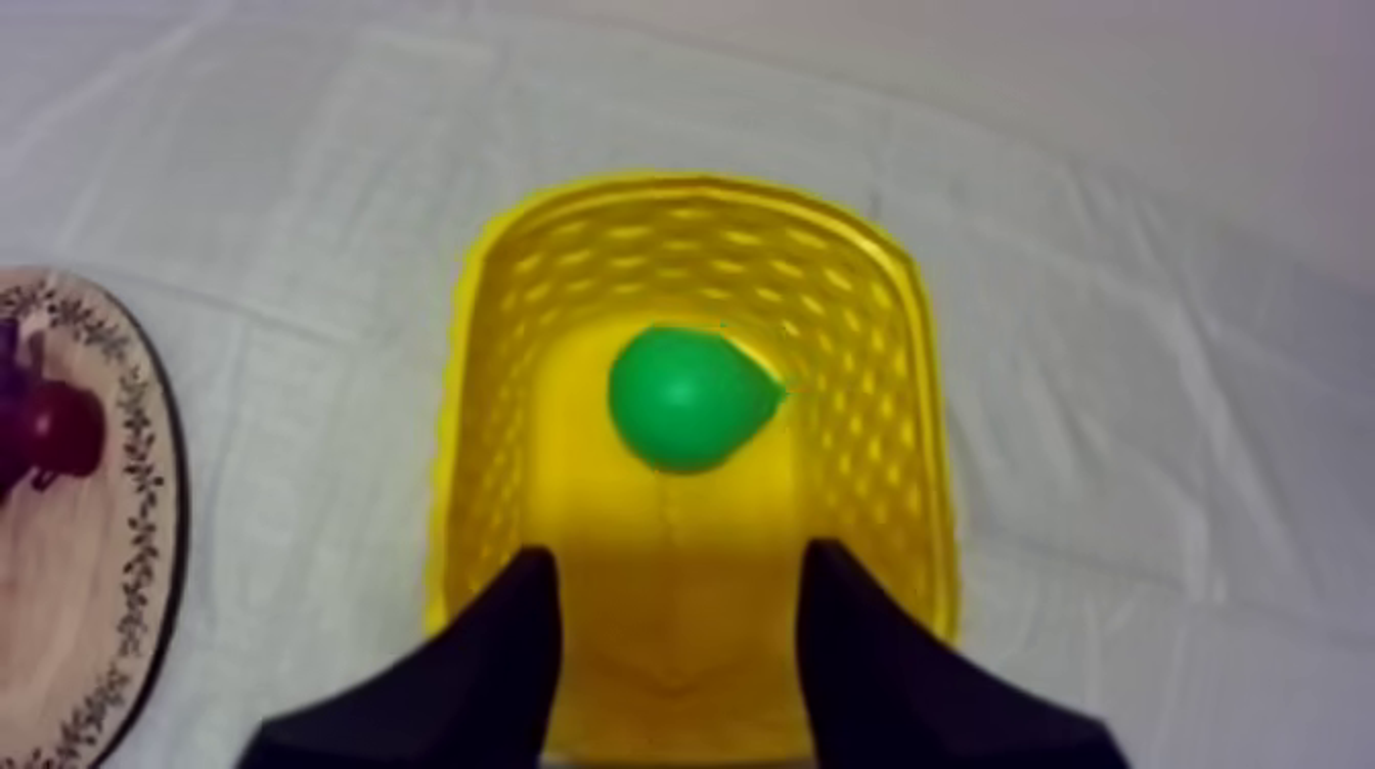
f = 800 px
Operator: How wide is the green pear where the fingers would close on it? Say it as you would aloud.
Robot: Seven centimetres
Operator: What's the distance between the green pear near (692,399) and the yellow basket near (475,410)? Say it as you would aloud.
Robot: Ten centimetres
Operator: From where the camera stands, is the green pear or the yellow basket closer?
Robot: The yellow basket
